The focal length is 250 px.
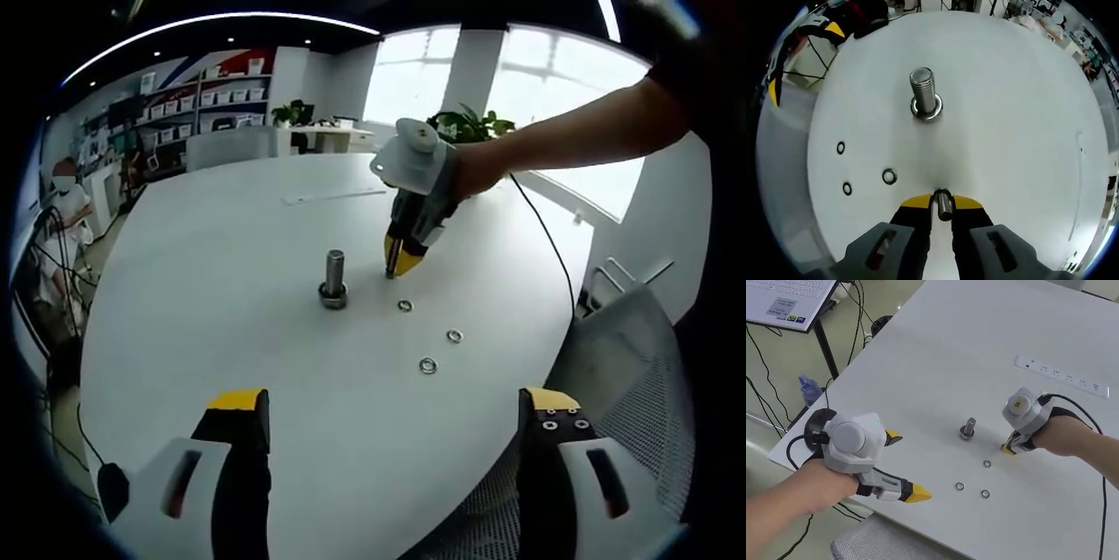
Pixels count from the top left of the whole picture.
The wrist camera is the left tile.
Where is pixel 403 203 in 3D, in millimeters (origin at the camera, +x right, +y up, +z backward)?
(23, 106, -308)

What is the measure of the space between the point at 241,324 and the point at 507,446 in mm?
300

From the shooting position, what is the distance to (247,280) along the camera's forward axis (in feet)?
0.954

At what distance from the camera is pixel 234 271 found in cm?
30.1

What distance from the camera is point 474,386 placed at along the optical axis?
0.229m

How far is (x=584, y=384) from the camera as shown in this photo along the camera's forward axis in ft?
0.723

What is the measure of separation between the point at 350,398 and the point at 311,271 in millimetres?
191

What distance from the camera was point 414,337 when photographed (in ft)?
0.891

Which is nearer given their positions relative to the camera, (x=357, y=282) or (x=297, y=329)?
(x=297, y=329)

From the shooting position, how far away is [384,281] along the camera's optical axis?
0.342 metres

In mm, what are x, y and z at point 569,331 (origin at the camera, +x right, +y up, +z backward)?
(319, -81, -336)

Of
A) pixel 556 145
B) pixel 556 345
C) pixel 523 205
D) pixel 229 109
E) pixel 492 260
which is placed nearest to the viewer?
pixel 556 145

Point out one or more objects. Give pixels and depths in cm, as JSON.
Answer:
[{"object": "large upright bolt", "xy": [335, 280], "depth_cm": 26.7}]

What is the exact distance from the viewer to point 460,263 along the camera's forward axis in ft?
1.395

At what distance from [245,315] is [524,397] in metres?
0.272

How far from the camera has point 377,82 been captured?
3041 millimetres

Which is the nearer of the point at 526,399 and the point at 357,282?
the point at 526,399

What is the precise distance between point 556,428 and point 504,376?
0.199 metres
